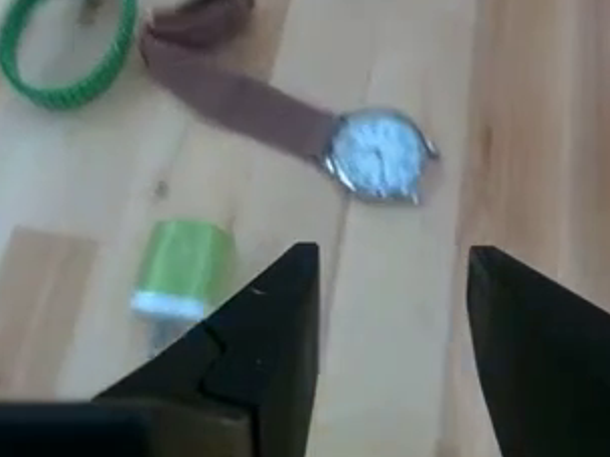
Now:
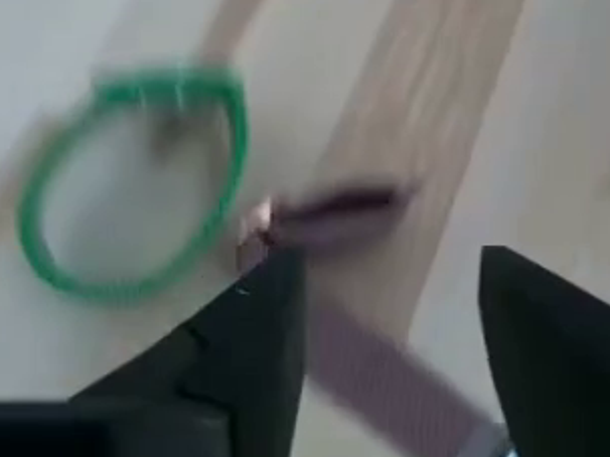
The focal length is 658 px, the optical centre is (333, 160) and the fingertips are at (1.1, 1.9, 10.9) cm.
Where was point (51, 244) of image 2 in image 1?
[26, 75]
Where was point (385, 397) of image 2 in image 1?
[253, 114]
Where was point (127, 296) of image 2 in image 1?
[77, 91]
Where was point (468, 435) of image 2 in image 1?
[315, 124]
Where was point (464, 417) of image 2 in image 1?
[310, 114]
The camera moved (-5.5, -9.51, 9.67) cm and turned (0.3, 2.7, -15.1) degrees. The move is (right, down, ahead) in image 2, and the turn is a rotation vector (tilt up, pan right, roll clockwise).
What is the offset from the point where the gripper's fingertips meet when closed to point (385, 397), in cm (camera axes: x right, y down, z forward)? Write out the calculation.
Match in image 1: (253, 114)
Lens distortion: small
With the camera's turn undone = (253, 114) rotated by (-0.3, -2.7, 15.1) degrees = (236, 94)
Parallax in y = 94 - 397 = -303 px
Pixels from centre = 94 - 160 = -66 px
Depth = (focal length * move down - pixels from centre * move ahead) / parallax = (658 * (-9.51) - (-66) * 9.67) / (-303) = (-6257.58 - (-638.22)) / (-303) = -5619.36 / (-303) = 18.5 cm
Right of the camera = (x - centre x) * depth / focal length = (385 - 333) * 18.5 / 658 = 1.5 cm
Down from the camera = (y - centre y) * depth / focal length = (397 - 160) * 18.5 / 658 = 6.7 cm
From the fingertips = (right, down, depth) - fingertips = (1.5, 6.7, 18.5) - (1.1, 1.9, 10.9) = (0.4, 4.8, 7.6) cm
Between the fingers? no
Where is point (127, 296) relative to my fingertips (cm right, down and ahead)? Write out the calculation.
Match in image 1: (77, 91)
Lens distortion: small
With the camera's turn undone = (77, 91) rotated by (-0.3, -2.7, 15.1) degrees = (68, 24)
Parallax in y = 24 - 296 = -272 px
Pixels from centre = 24 - 160 = -136 px
Depth = (focal length * move down - pixels from centre * move ahead) / parallax = (658 * (-9.51) - (-136) * 9.67) / (-272) = (-6257.58 - (-1315.12)) / (-272) = -4942.46 / (-272) = 18.2 cm
Right of the camera = (x - centre x) * depth / focal length = (127 - 333) * 18.2 / 658 = -5.7 cm
Down from the camera = (y - centre y) * depth / focal length = (296 - 160) * 18.2 / 658 = 3.8 cm
From the fingertips = (right, down, depth) - fingertips = (-5.7, 3.8, 18.2) - (1.1, 1.9, 10.9) = (-6.8, 1.9, 7.3) cm
Between the fingers? no
